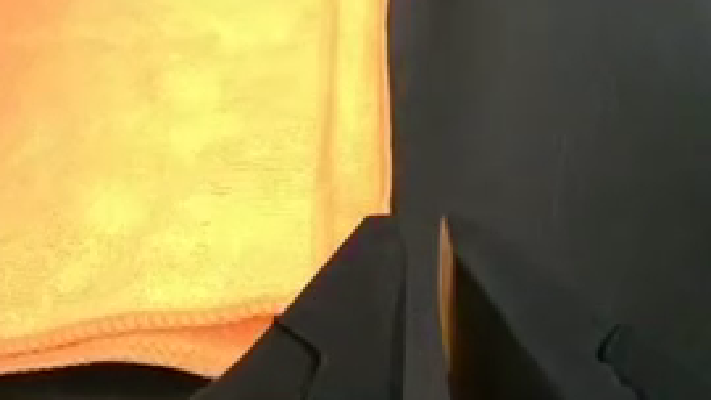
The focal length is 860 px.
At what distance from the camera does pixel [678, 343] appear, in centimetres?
23 centimetres
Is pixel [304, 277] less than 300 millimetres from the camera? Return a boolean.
true
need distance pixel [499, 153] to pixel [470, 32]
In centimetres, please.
7 centimetres
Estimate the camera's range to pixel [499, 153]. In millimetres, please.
288 millimetres
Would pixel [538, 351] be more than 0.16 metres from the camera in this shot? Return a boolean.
false
